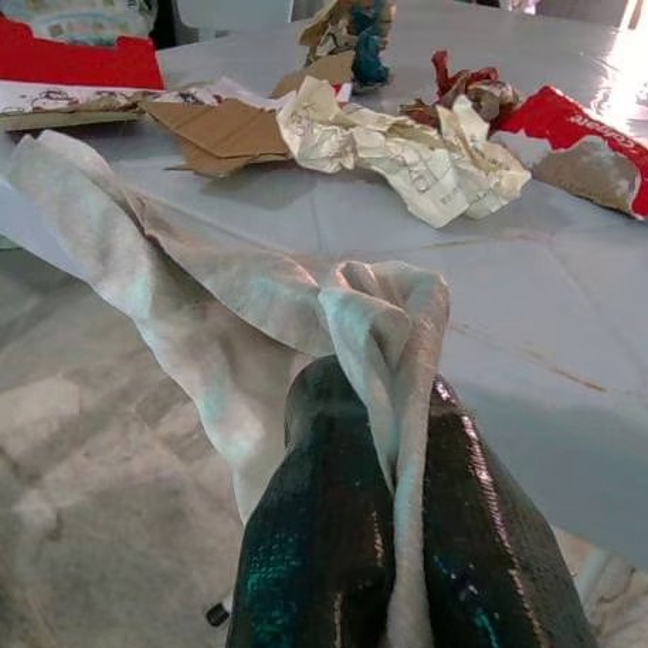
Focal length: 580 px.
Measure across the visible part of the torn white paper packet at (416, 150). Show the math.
Actual size ≈ 12.4 cm
Endpoints: (296, 95), (516, 196)
Apparent size = √((516 − 296)² + (196 − 95)²) = 242 px
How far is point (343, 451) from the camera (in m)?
0.064
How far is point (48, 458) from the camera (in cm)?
102.8
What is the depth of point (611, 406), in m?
0.202
